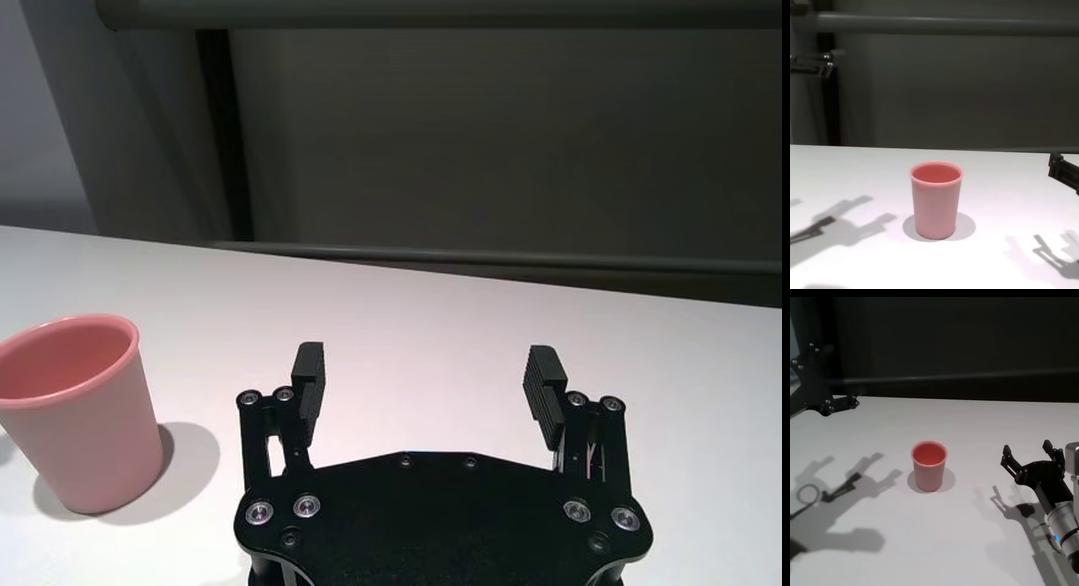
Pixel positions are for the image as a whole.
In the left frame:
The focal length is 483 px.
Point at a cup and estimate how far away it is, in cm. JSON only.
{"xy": [80, 427], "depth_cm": 21.4}
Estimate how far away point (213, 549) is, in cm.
22.8
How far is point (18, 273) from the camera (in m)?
0.47
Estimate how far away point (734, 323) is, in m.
0.39
